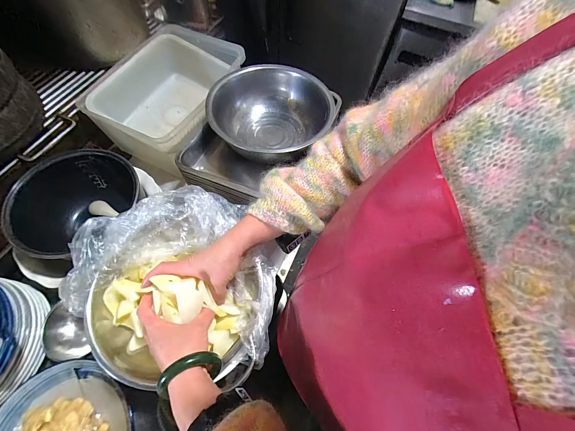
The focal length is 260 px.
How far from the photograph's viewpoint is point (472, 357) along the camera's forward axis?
0.137m

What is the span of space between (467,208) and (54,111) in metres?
0.861

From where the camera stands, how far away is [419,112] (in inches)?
10.09

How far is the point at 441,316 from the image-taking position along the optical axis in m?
0.156

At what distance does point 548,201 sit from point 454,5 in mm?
1539

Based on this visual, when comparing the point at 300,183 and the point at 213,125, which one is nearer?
the point at 300,183

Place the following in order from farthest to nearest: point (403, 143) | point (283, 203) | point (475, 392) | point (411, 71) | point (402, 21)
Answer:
1. point (411, 71)
2. point (402, 21)
3. point (283, 203)
4. point (403, 143)
5. point (475, 392)

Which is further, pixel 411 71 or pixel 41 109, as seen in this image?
pixel 411 71

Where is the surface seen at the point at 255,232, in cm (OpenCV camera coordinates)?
(-4.7, 2.5, 37.5)

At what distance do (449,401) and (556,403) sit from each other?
0.142ft

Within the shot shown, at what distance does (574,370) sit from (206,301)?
0.377m

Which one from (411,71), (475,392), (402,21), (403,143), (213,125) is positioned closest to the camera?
(475,392)

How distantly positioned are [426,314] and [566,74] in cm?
16.2

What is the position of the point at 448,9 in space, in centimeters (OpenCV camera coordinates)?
(73.6, -94.0, 117.6)

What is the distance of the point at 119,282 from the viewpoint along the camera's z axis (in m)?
0.402

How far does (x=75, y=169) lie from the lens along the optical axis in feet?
1.913

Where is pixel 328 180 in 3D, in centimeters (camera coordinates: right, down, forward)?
(5.8, -5.0, 36.2)

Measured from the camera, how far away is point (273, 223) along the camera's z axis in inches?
14.57

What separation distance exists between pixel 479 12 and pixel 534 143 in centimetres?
153.3

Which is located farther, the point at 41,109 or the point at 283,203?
the point at 41,109

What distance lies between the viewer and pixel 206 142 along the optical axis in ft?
2.111

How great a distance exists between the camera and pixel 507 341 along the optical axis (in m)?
0.130

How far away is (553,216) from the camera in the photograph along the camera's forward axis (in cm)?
13.2
